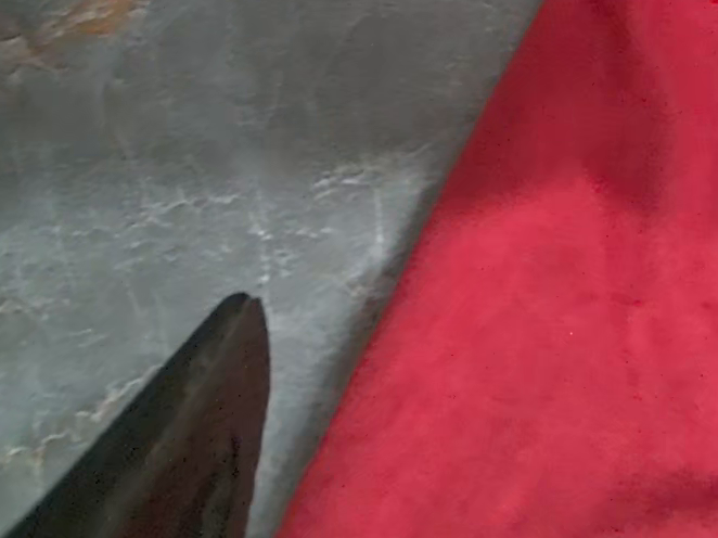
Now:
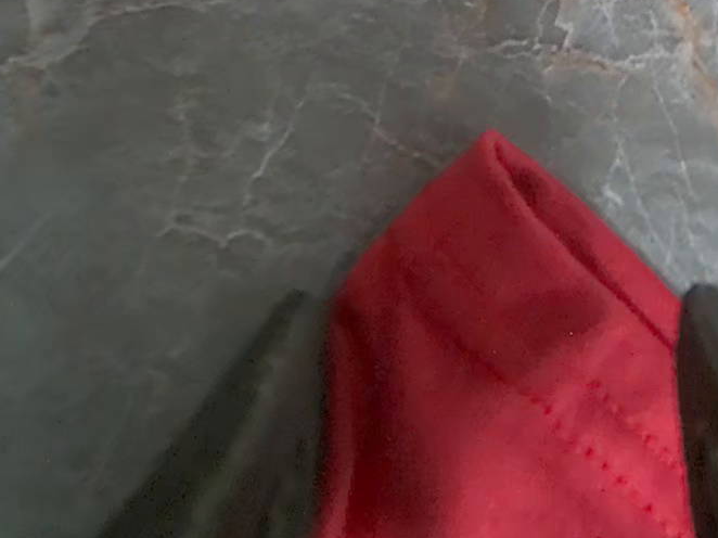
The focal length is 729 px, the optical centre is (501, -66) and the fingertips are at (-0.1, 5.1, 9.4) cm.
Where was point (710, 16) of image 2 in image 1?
out of view
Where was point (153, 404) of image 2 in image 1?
[488, 25]
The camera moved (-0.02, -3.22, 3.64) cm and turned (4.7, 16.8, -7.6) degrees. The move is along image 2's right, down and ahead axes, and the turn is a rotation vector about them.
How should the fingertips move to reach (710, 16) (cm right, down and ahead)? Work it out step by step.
Same point in image 1: out of view, so can't triangulate
Depth ≈ 13.8 cm
Right of the camera = (x − centre x) × depth / focal length = (710 − 501) × 13.8 / 729 = 4.0 cm
Down from the camera = (y − centre y) × depth / focal length = (16 − (-66)) × 13.8 / 729 = 1.6 cm
Offset = (right, down, depth) − fingertips = (4.0, 1.6, 13.8) − (-0.1, 5.1, 9.4) = (4.1, -3.5, 4.4) cm
Between the fingers? no
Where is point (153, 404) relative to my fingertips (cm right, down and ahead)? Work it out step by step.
Same point in image 1: (488, 25)
Lens distortion: small
With the camera's turn undone = (488, 25) rotated by (-4.7, -16.8, 7.6) degrees = (248, 76)
Shift in y = 76 − 404 = -328 px
Pixels from centre = 76 − (-66) = 142 px
Depth = (focal length × move down − pixels from centre × move ahead) / shift = (729 × (-3.22) − 142 × 3.64) / (-328) = (-2347.38 − 516.88) / (-328) = -2864.26 / (-328) = 8.7 cm
Right of the camera ≈ -4.2 cm
Down from the camera ≈ 5.3 cm
Offset = (right, down, depth) − fingertips = (-4.2, 5.3, 8.7) − (-0.1, 5.1, 9.4) = (-4.1, 0.2, -0.7) cm
Between the fingers? maybe
